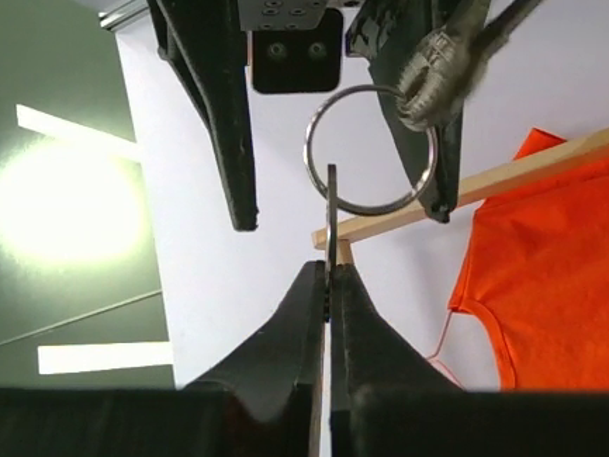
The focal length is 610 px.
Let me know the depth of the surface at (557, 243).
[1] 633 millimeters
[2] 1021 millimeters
1
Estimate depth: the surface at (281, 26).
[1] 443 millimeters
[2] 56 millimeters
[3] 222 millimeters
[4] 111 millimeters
3
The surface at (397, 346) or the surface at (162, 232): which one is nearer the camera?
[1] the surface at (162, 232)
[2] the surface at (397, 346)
2
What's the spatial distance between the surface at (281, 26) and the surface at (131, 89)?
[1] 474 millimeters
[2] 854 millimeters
2
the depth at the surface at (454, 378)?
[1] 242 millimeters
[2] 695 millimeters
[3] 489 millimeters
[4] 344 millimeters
2
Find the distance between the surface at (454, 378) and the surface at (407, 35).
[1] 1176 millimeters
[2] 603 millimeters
2
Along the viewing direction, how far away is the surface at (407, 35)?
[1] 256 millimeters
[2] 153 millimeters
2
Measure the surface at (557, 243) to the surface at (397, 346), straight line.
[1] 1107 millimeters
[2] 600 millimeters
2
